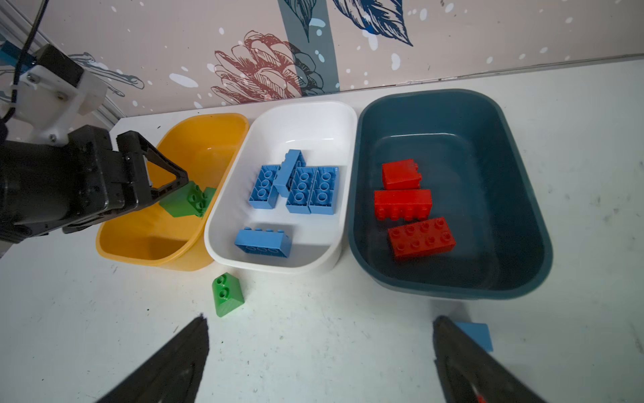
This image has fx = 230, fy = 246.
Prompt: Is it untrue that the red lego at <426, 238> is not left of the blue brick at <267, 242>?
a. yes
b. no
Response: b

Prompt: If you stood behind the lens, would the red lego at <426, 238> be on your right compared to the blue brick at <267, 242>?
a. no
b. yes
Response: b

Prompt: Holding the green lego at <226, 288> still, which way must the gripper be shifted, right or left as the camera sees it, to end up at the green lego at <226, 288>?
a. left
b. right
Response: a

